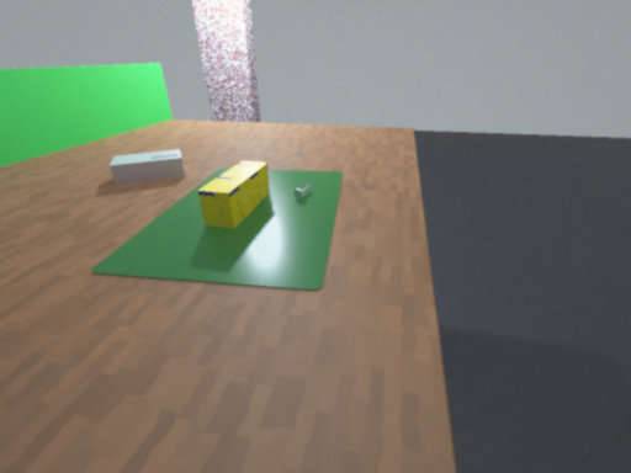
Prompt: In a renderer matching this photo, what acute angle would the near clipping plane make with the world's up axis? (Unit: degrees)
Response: 30

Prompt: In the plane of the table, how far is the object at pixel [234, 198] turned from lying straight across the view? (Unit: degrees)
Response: 76

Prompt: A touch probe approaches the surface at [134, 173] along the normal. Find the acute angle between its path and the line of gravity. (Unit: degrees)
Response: 90

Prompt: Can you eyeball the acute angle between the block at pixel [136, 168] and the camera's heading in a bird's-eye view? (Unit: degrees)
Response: 68

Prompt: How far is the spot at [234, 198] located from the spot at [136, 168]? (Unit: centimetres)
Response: 33.5

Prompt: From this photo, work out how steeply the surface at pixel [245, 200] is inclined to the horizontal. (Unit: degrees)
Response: 90

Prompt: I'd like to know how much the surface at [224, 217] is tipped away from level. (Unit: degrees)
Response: 90

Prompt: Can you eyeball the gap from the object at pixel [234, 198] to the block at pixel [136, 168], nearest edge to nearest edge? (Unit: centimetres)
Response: 18.6

